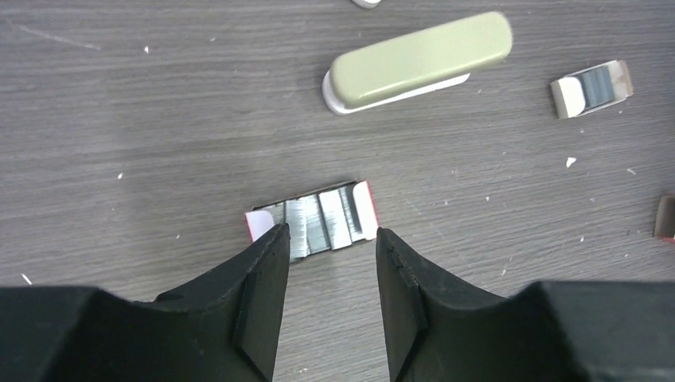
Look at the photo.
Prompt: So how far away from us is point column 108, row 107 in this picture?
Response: 0.188m

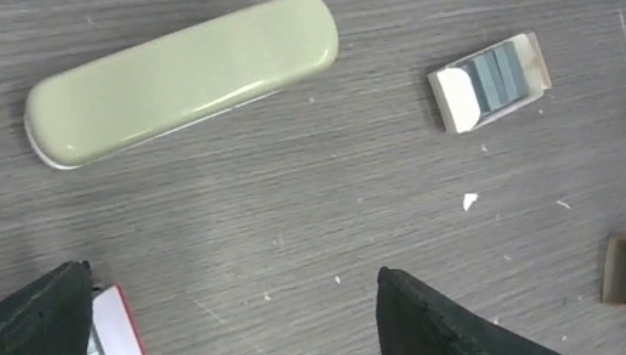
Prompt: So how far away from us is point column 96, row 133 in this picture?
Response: 0.184m

